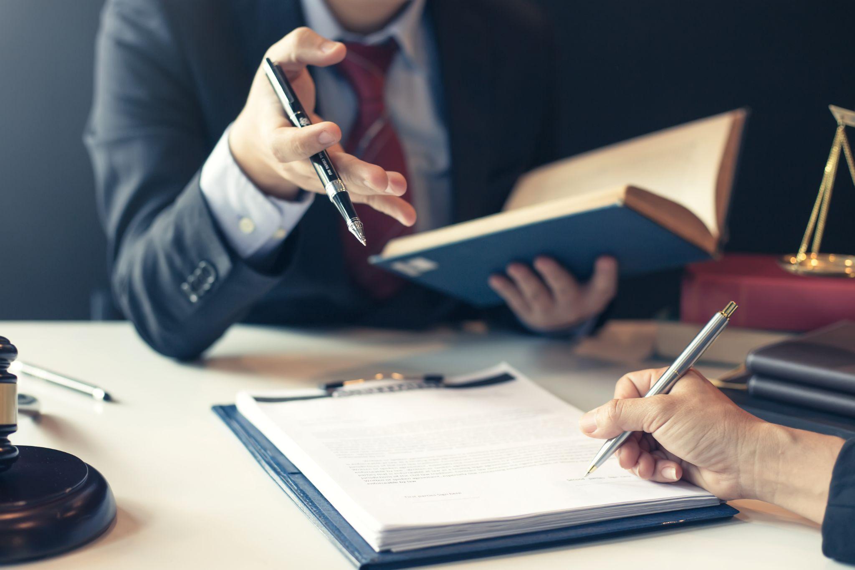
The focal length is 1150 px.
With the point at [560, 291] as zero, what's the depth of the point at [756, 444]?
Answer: -0.364 m
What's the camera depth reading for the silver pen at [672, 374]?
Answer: 0.678 m
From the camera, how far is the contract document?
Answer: 0.695 m
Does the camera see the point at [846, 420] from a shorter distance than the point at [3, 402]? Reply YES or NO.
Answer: NO
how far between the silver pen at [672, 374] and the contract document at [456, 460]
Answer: 0.139 m
